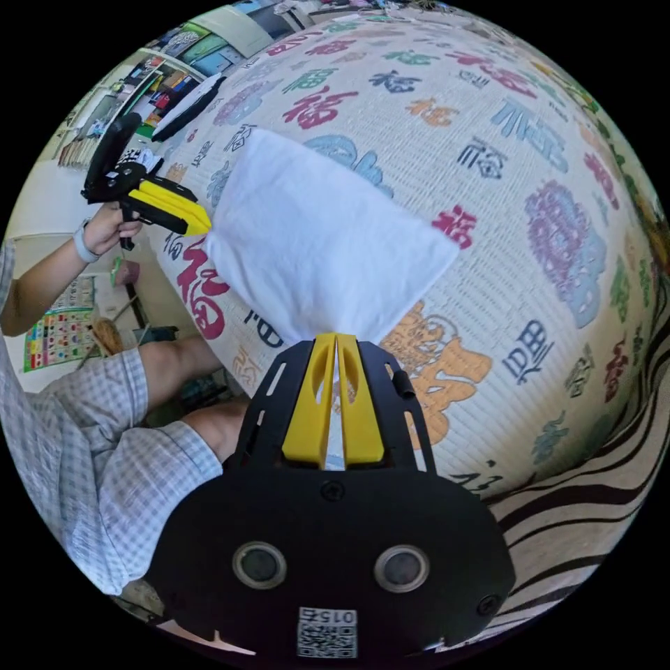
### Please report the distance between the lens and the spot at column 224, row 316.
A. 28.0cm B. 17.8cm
A

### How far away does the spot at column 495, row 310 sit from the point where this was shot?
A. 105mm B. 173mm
B

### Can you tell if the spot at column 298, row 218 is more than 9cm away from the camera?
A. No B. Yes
B

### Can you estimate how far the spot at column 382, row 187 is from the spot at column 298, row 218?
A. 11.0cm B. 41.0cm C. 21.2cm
A

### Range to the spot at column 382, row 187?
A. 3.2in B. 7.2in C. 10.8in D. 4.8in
B

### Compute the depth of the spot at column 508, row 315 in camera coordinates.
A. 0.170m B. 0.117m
A

